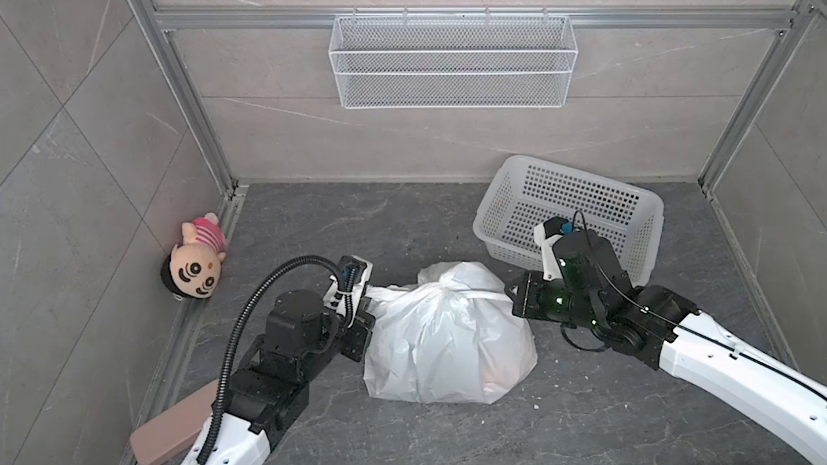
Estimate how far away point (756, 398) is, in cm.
47.0
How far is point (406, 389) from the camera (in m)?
0.810
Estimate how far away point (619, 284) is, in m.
0.599
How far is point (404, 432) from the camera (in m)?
0.860
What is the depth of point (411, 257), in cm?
109.6
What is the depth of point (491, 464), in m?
0.828
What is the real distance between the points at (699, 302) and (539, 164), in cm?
44.0
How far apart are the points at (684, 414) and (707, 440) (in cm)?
5.1
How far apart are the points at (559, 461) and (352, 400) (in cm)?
36.7
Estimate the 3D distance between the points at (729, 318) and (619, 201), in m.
0.316
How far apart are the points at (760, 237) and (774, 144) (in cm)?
20.2
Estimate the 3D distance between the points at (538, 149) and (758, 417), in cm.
81.7
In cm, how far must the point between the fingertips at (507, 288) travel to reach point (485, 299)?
4.0
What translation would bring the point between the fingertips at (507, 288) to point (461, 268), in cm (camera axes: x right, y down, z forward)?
-7.2, -3.1, 1.3
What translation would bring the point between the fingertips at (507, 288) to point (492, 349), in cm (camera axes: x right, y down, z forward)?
-2.1, 10.2, 2.3
